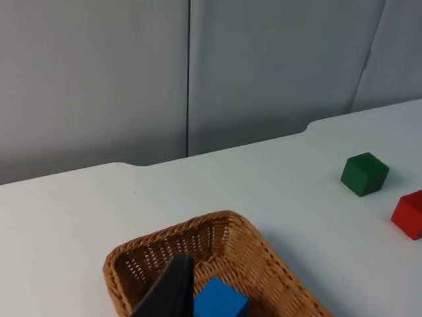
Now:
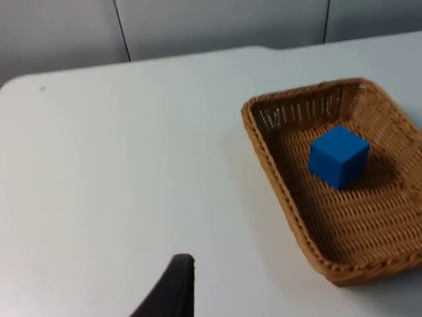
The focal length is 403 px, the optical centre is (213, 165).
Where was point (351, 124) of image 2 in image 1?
[226, 260]
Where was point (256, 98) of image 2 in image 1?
[121, 249]
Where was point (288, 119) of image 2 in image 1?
[159, 263]
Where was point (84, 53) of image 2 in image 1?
out of view
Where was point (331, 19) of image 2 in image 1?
[192, 129]
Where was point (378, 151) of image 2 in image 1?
[256, 293]
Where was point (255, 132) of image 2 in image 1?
[122, 300]
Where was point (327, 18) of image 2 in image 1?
[188, 129]
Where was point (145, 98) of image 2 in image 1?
out of view
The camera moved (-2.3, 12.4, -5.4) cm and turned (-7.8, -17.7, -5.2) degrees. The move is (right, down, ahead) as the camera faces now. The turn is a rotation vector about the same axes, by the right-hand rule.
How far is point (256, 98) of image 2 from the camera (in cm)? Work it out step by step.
Same point in image 1: (121, 249)
Lens distortion: small
With the camera's turn undone = (121, 249) rotated by (7.8, 17.7, 5.2) degrees = (243, 189)
Disparity in y = 189 - 98 = 91 px
Pixels from centre = 189 - 165 = 24 px
Depth = (focal length · move down - pixels from centre · move ahead) / disparity = (403 · 12.4 - 24 · (-5.4)) / 91 = (4997.2 - (-129.6)) / 91 = 5126.8 / 91 = 56.3 cm
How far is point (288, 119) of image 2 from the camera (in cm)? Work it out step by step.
Same point in image 1: (159, 263)
Lens distortion: small
With the camera's turn undone = (159, 263) rotated by (7.8, 17.7, 5.2) degrees = (278, 207)
Disparity in y = 207 - 119 = 88 px
Pixels from centre = 207 - 165 = 42 px
Depth = (focal length · move down - pixels from centre · move ahead) / disparity = (403 · 12.4 - 42 · (-5.4)) / 88 = (4997.2 - (-226.8)) / 88 = 5224 / 88 = 59.4 cm
